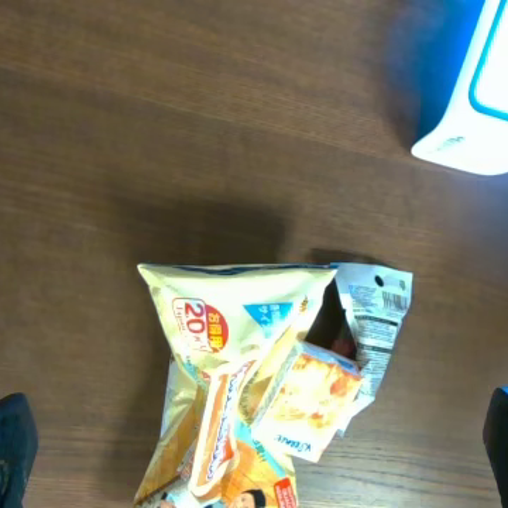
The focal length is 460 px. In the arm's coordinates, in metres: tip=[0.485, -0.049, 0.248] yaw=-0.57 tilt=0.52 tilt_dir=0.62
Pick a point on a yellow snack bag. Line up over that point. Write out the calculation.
Yellow snack bag: pixel (236, 311)
Where the gripper would land: (198, 318)
Gap right in the image ≈ 0.023 m
Gap up in the image ≈ 0.004 m
Image right, in the arm's axes = (cos(yaw), sin(yaw)) = (cos(-0.57), sin(-0.57)) = (0.842, -0.540)
Image up, in the arm's axes = (-sin(yaw), cos(yaw)) = (0.540, 0.842)
Move = gap right · image right + gap up · image up = 0.023 · (0.842, -0.540) + 0.004 · (0.540, 0.842) = (0.022, -0.009) m
Goal = tip + move = (0.485, -0.049) + (0.022, -0.009) = (0.507, -0.058) m
Distance to move = √(0.022² + (-0.009)²) = 0.024 m
Lined up to begin with (within 0.02 m)? 0.024 ≥ 0.02, so no
